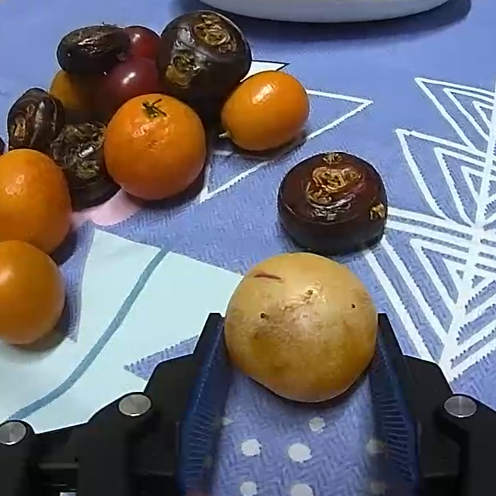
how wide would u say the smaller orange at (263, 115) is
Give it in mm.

39 mm

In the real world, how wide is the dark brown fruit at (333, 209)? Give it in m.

0.039 m

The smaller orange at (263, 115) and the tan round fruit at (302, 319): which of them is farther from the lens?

The smaller orange

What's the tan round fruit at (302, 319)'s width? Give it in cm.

4.0 cm

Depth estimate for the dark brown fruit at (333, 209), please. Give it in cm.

14.8 cm

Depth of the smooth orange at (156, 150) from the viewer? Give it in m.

0.159 m

